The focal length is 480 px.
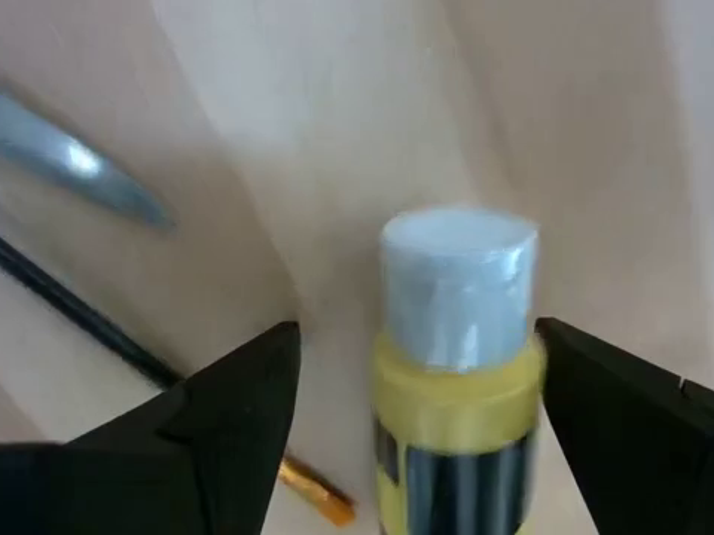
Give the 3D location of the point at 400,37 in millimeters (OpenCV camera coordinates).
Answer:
(9, -46, 95)

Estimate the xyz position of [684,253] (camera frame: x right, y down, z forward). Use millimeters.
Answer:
(81, -3, 114)

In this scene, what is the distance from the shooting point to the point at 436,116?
101mm

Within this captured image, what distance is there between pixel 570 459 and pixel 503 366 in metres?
0.022

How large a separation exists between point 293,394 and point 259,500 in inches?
0.88

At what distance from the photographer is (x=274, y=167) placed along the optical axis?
0.105 meters

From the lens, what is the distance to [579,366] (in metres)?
0.085

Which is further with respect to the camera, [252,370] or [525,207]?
[525,207]

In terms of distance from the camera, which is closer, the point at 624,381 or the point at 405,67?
the point at 624,381

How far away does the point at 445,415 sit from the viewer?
0.089m

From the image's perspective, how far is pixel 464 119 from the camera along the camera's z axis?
0.333 feet

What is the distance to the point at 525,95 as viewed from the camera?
3.93 inches

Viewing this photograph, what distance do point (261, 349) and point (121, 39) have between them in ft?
0.216

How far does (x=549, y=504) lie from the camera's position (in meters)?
0.146

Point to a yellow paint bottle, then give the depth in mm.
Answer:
[458,378], 90 mm

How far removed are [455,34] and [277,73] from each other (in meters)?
0.037

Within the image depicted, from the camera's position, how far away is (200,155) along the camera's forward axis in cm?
10.4
